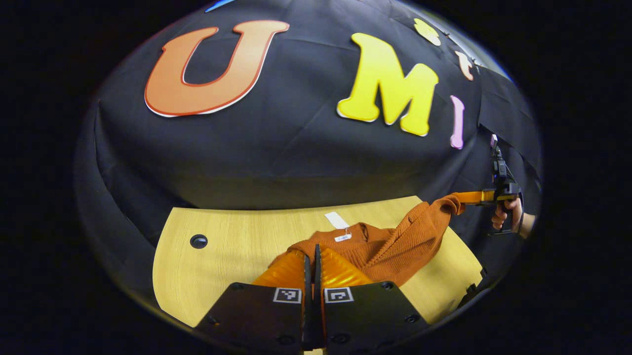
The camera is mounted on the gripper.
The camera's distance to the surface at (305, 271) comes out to 9 cm.
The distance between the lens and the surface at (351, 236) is 44 cm.
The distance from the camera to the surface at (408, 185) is 59 cm.
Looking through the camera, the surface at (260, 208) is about 45 cm away.
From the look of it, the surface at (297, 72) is 24 cm from the camera.
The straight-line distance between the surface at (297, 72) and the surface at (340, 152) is 23 cm.
